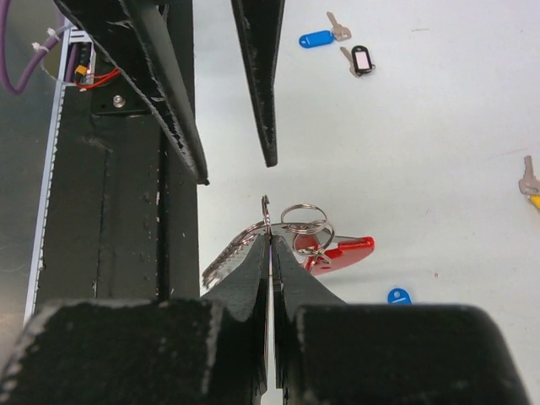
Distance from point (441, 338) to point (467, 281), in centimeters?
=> 37.0 cm
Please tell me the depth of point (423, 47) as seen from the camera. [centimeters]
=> 44.2 cm
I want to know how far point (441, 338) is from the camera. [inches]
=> 1.3 in
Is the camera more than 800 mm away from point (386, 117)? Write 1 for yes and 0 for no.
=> 0
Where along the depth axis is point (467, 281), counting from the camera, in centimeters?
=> 34.4 cm
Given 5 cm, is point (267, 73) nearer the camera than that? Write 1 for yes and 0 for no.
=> 0
